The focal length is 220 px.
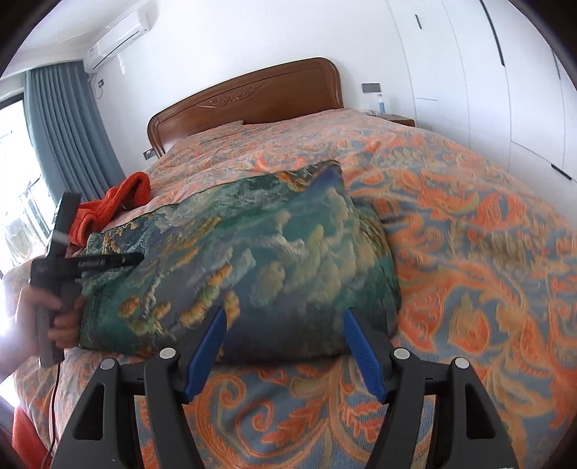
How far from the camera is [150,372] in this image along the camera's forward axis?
60mm

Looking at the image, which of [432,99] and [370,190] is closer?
[370,190]

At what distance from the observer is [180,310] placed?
7.02 inches

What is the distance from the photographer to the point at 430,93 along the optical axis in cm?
123.6

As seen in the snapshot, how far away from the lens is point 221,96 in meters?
1.506

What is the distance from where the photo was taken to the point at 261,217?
224 mm

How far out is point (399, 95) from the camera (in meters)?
1.511

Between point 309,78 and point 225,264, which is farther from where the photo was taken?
point 309,78

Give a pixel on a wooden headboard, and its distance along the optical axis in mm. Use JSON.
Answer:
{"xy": [252, 100], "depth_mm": 1522}

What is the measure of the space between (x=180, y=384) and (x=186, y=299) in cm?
12.9

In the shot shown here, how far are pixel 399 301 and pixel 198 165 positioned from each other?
98.4 cm

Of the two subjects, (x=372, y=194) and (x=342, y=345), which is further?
(x=372, y=194)

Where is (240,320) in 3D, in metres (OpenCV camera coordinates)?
(-0.030, 0.052, 0.156)

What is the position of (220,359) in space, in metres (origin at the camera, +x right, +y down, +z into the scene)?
(-0.048, 0.086, 0.156)

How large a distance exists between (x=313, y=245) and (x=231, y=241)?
0.256 ft

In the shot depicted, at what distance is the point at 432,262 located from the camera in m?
0.178

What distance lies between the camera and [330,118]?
1116mm

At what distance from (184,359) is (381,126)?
32.57 inches
